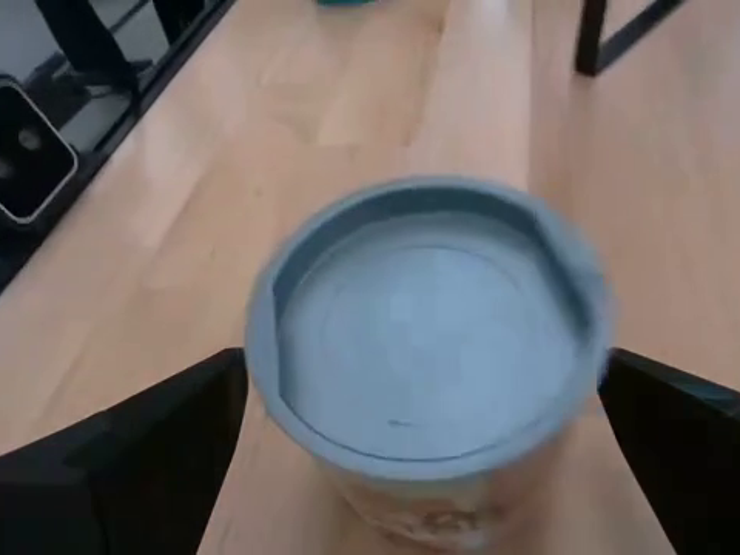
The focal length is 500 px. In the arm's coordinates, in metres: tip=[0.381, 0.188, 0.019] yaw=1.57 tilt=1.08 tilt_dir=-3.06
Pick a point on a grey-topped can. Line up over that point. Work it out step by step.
Grey-topped can: pixel (429, 318)
Where the gripper would land: (431, 365)
Error right in the image ≈ 0.001 m
Error up in the image ≈ -0.004 m
Image right, in the arm's axes = (cos(yaw), sin(yaw)) = (cos(1.57), sin(1.57)) = (0.001, 1.000)
Image up, in the arm's axes = (-sin(yaw), cos(yaw)) = (-1.000, 0.001)
Move = error right × image right + error up × image up = 0.001 × (0.001, 1.000) + (-0.004) × (-1.000, 0.001) = (0.004, 0.001) m
New position = tip + move = (0.381, 0.188) + (0.004, 0.001) = (0.385, 0.189) m
Distance to move = √(0.004² + 0.001²) = 0.004 m
Lined up before moving (within 0.02 m)? 0.004 < 0.02, so yes
